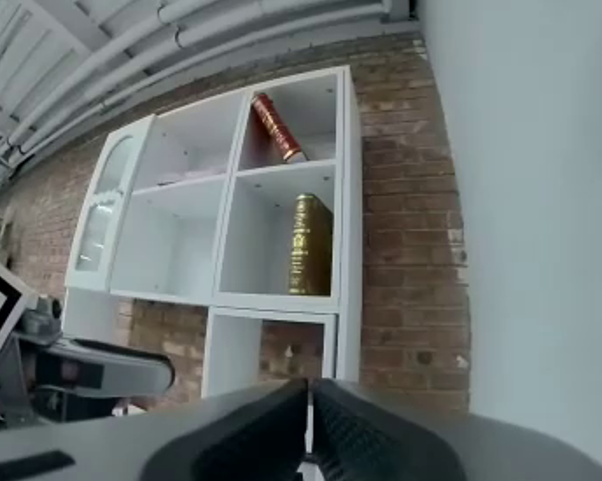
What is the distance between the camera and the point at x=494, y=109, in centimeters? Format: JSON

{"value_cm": 43.6}

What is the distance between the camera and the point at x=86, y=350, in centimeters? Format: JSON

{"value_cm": 16.3}

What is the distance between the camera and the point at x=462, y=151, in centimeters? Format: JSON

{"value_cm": 68.1}

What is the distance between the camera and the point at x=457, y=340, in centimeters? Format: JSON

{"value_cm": 63.4}

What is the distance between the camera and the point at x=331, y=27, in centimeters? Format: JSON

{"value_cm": 112.1}

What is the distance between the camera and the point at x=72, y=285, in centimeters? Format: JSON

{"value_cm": 75.5}

